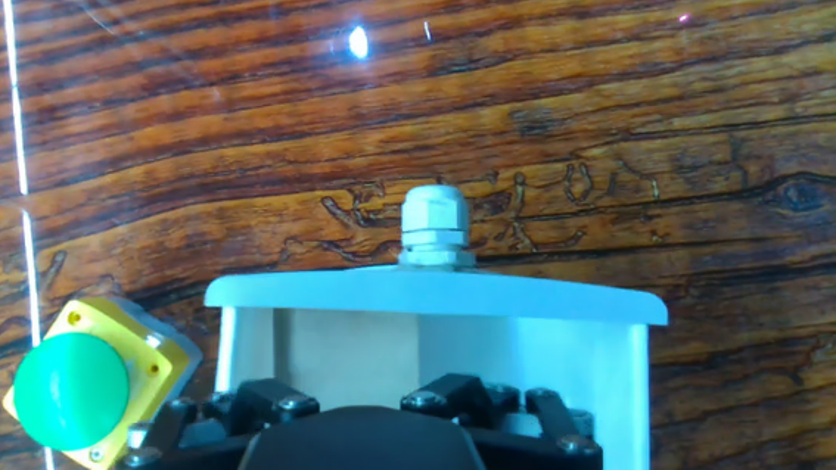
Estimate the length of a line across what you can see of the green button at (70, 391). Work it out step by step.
Actual size ≈ 5.7 cm
Edge pixels: (15, 391), (129, 391)
Size in the image = 129 - 15 = 114 px
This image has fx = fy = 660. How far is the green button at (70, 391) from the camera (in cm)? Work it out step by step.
Distance = focal length * actual size / size in the image = 660 * 5.7 / 114 = 33.0 cm
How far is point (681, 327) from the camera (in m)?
0.419
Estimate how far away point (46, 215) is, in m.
0.447
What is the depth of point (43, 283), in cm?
44.1
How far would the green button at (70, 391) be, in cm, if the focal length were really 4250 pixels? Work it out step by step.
Distance = focal length * actual size / size in the image = 4250 * 5.7 / 114 = 212.5 cm
